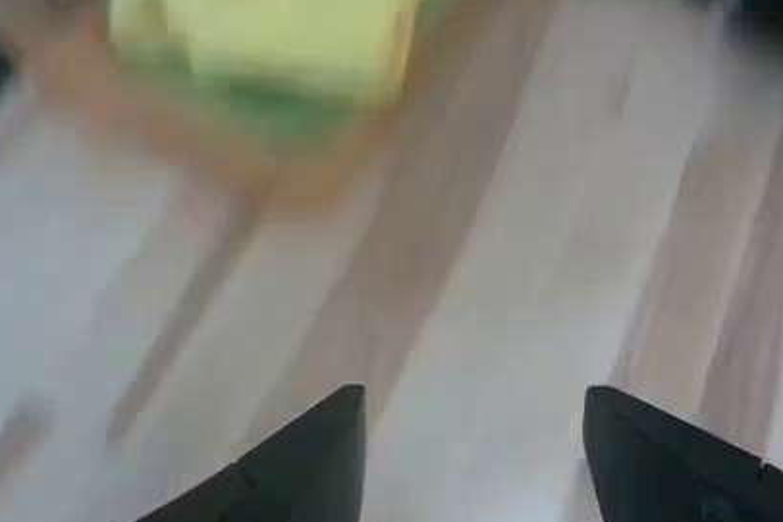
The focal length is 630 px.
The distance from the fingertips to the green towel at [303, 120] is 16.5 centimetres.
